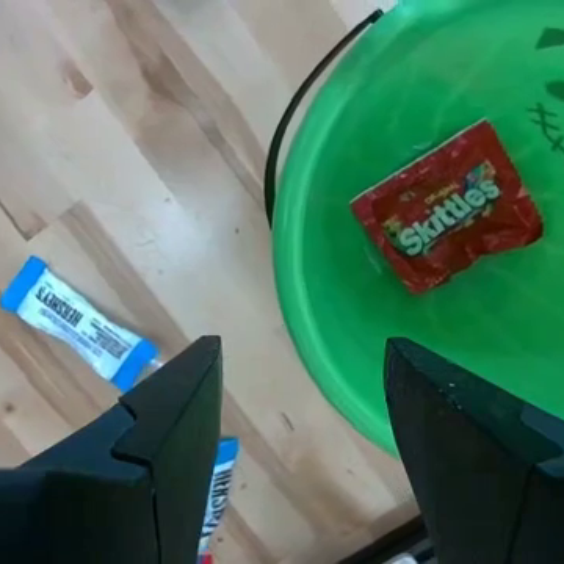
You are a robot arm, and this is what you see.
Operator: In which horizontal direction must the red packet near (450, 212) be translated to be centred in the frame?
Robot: Left.
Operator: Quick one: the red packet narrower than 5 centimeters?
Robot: No.
